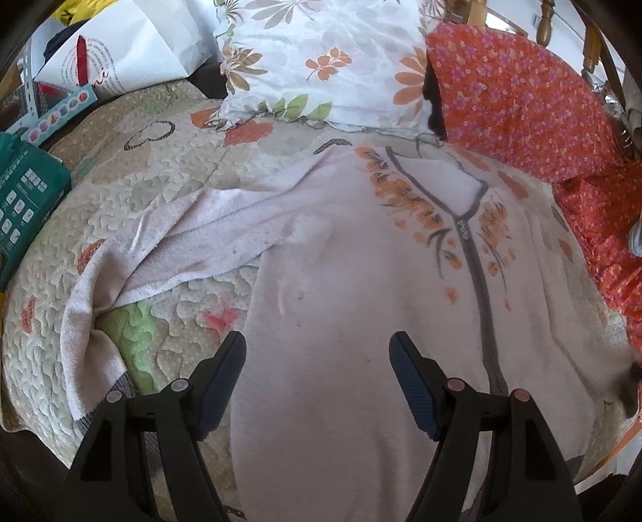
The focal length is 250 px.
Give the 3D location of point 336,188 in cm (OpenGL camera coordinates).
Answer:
(2.3, 10.0, -29.6)

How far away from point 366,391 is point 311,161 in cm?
27.7

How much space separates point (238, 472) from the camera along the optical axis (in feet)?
0.37

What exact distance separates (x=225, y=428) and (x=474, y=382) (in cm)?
19.6

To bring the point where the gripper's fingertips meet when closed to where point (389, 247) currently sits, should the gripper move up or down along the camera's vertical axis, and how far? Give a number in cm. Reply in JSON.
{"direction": "up", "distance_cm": 5.6}

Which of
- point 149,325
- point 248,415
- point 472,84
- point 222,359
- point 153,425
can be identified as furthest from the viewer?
point 472,84

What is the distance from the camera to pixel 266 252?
22.8 cm

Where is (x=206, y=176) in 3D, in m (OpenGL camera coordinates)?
(-0.146, 0.122, -0.286)

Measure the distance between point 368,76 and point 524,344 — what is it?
45.6cm

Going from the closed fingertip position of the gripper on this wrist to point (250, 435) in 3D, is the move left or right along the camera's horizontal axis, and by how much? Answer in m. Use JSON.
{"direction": "left", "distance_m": 0.044}

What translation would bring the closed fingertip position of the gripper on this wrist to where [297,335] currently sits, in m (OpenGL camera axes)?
(-0.015, -0.016, -0.051)

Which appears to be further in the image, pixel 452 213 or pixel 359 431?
pixel 452 213

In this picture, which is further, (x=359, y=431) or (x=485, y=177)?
(x=485, y=177)

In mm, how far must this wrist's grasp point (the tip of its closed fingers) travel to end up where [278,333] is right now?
60

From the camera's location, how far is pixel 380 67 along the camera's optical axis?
12.41 inches

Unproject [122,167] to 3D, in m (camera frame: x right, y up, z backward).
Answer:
(-0.307, 0.159, -0.274)

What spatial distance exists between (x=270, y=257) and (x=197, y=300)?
78 millimetres

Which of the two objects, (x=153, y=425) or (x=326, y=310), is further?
(x=326, y=310)

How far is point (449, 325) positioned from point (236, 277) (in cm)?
19.3

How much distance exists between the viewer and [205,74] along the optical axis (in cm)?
42.7

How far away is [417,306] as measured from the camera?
20.5 centimetres

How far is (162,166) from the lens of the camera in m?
0.28

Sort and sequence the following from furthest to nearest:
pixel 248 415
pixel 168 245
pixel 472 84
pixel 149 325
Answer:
pixel 472 84 → pixel 168 245 → pixel 149 325 → pixel 248 415

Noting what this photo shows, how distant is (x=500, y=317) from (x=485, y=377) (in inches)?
2.77

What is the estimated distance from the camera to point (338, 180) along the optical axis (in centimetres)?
30.6

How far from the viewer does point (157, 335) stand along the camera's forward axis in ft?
0.52

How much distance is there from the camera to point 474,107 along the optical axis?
39.3cm
